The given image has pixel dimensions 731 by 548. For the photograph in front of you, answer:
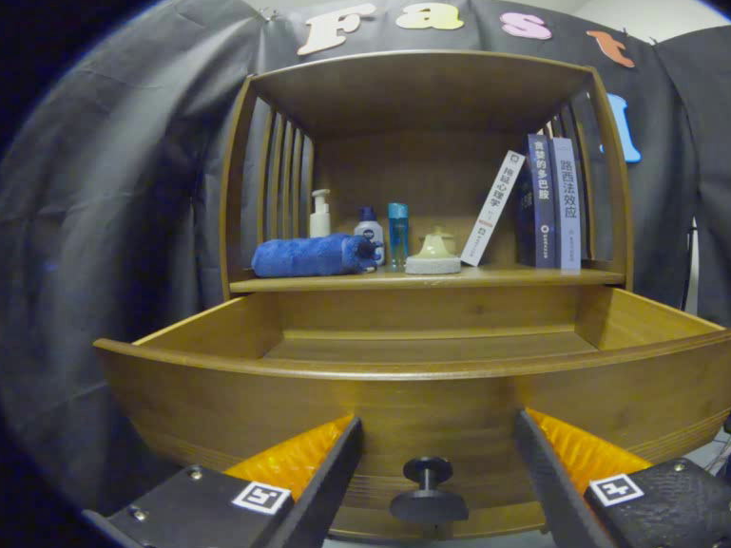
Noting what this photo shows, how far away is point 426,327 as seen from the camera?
0.455m

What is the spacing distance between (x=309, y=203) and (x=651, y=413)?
27.51 inches

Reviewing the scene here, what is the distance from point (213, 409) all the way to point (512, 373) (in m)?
0.175

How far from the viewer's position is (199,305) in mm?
760

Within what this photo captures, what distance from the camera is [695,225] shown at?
60.2 centimetres

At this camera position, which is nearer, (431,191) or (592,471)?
(592,471)

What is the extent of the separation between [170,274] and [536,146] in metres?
0.874

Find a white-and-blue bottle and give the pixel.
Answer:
[369, 232]

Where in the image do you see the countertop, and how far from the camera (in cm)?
[489, 275], 35.8 cm

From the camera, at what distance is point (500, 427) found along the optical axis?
0.411 ft

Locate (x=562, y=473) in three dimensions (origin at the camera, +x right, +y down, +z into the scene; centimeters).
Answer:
(6.0, 7.5, 6.6)

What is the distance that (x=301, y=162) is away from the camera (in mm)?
642

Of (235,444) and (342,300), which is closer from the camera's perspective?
(235,444)

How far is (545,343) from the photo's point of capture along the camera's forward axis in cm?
38.3

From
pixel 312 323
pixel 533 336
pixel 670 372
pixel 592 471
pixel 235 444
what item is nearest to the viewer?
pixel 592 471

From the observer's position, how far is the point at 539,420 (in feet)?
0.363

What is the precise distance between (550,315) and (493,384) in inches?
14.55

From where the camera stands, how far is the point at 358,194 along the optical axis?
70.8 centimetres

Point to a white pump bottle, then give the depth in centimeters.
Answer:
[320,213], 63.4 centimeters

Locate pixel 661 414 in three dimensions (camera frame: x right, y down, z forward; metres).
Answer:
(0.175, 0.098, 0.104)
